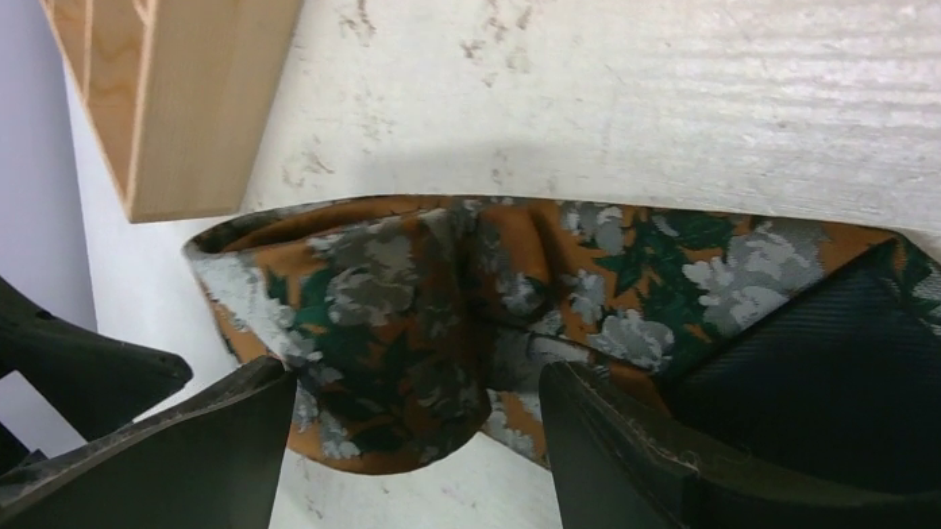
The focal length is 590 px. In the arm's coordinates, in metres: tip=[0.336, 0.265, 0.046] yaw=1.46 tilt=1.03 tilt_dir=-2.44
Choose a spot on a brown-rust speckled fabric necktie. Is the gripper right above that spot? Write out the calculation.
Brown-rust speckled fabric necktie: at (416, 297)
Spot straight below the gripper: (414, 369)
Gap right in the picture ≈ 0.006 m
Gap up in the picture ≈ 0.020 m
Picture right, in the arm's axes = (cos(yaw), sin(yaw)) = (cos(1.46), sin(1.46)) = (0.111, 0.994)
Picture up, in the arm's axes = (-sin(yaw), cos(yaw)) = (-0.994, 0.111)
Move = gap right × picture right + gap up × picture up = 0.006 × (0.111, 0.994) + 0.020 × (-0.994, 0.111) = (-0.019, 0.008) m
Target = tip + move = (0.336, 0.265) + (-0.019, 0.008) = (0.317, 0.273) m
Distance to move = √((-0.019)² + 0.008²) = 0.021 m
Lined up (within 0.02 m)? 0.021 ≥ 0.02, so no
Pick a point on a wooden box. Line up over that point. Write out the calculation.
Wooden box: at (174, 41)
Spot straight below the gripper: (414, 369)
Gap right in the picture ≈ -0.123 m
Gap up in the picture ≈ 0.093 m
Picture right, in the arm's axes = (cos(yaw), sin(yaw)) = (cos(1.46), sin(1.46)) = (0.111, 0.994)
Picture up, in the arm's axes = (-sin(yaw), cos(yaw)) = (-0.994, 0.111)
Move = gap right × picture right + gap up × picture up = -0.123 × (0.111, 0.994) + 0.093 × (-0.994, 0.111) = (-0.106, -0.112) m
Target = tip + move = (0.336, 0.265) + (-0.106, -0.112) = (0.230, 0.153) m
Distance to move = √((-0.106)² + (-0.112)²) = 0.154 m
Lined up before the move (within 0.02 m)? 0.154 ≥ 0.02, so no
